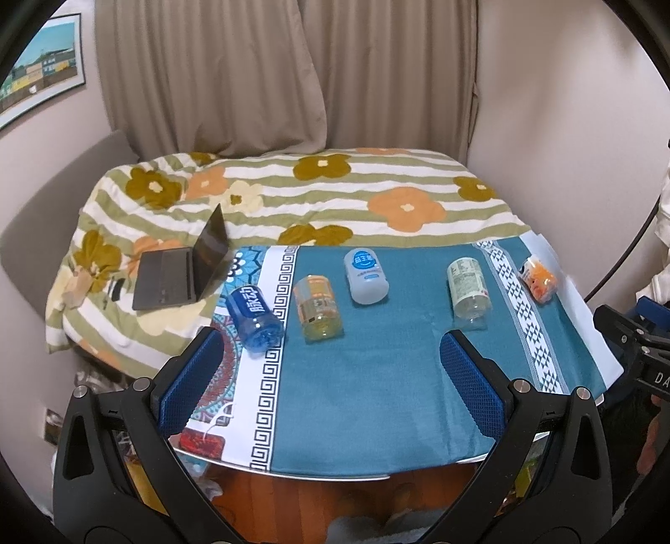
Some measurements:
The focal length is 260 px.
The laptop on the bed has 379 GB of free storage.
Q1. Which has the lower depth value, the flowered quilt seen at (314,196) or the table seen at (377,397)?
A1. The table

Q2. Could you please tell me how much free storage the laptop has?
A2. 379 GB

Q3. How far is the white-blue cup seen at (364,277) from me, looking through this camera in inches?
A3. 14.9 inches

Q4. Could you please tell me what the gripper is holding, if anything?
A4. Nothing

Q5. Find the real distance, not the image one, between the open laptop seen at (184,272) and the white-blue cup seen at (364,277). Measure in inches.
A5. 25.3 inches

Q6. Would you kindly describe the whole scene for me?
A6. A table with a blue and white patterned cloth stands in front of a bed, with several labelled plastic containers spread over it. The bed has a striped, flowered quilt with an open laptop on it. Beige curtains hang behind the bed, and a framed picture is on the wall to the left.

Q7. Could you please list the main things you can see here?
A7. Bed, quilt, laptop, covered table, plastic containers, curtains, framed picture

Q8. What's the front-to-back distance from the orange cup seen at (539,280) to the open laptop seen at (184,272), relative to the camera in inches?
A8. 14.6 inches

